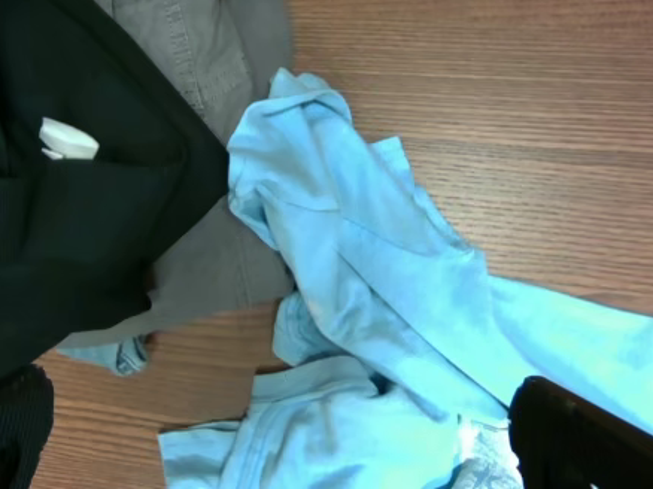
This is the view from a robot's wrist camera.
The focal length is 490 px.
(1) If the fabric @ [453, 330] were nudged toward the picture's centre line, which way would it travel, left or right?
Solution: Left.
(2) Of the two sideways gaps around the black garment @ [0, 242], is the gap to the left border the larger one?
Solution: No.
